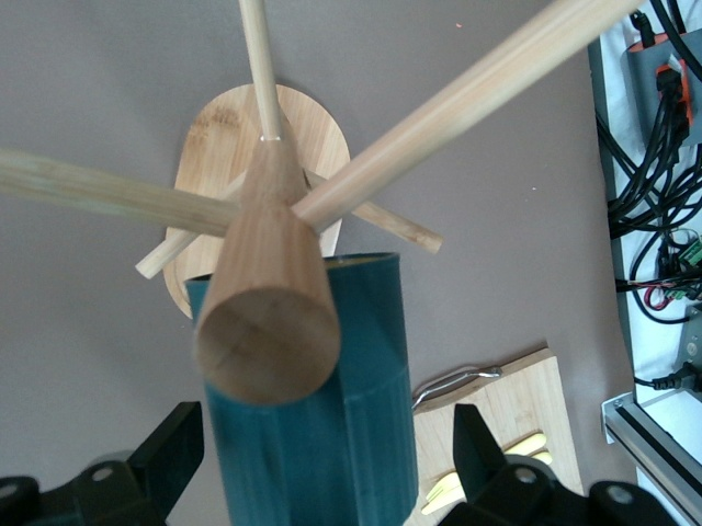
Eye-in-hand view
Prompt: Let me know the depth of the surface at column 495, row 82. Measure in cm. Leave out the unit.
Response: 7.9

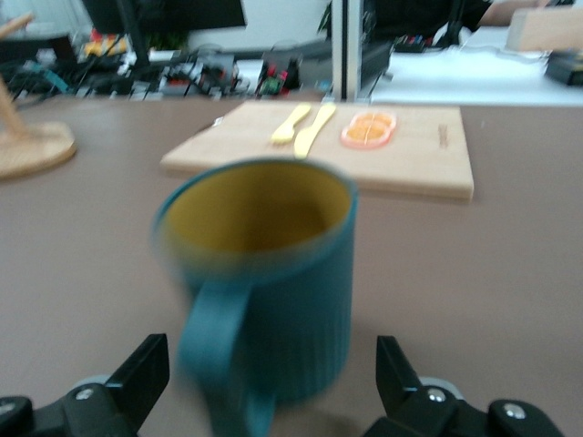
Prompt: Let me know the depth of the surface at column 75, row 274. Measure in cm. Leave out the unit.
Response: 26.7

